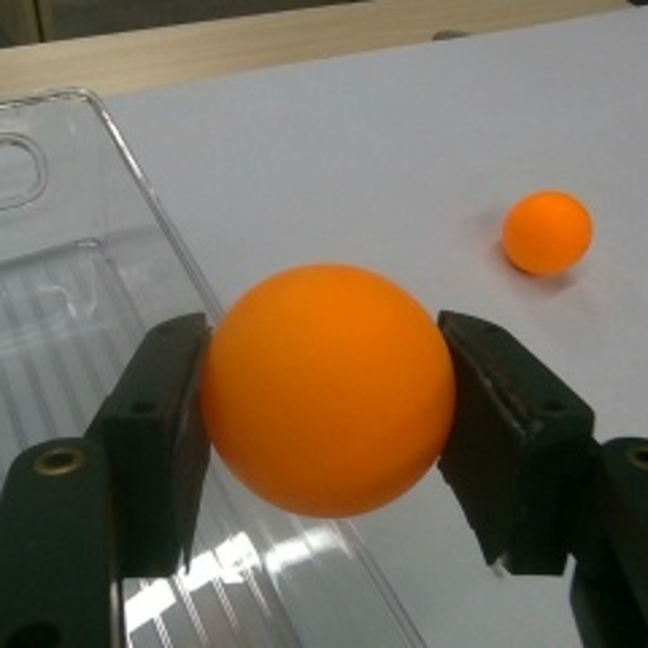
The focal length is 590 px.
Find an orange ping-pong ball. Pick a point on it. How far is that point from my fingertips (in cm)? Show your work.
Where the fingertips would meet: at (314, 363), depth ≈ 11.4 cm
Orange ping-pong ball: at (325, 373), depth ≈ 6.9 cm
Ahead = object depth - fingertip depth = 6.9 - 11.4 = -4.5 cm
Right of the fingertips ≈ -0.2 cm
Down from the fingertips ≈ -0.2 cm
Distance = √(ahead² + right² + down²) = √((-4.5)² + (-0.2)² + (-0.2)²) = 4.5 cm
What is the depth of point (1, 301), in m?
0.237
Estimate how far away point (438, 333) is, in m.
0.083
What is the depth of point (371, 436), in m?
0.070
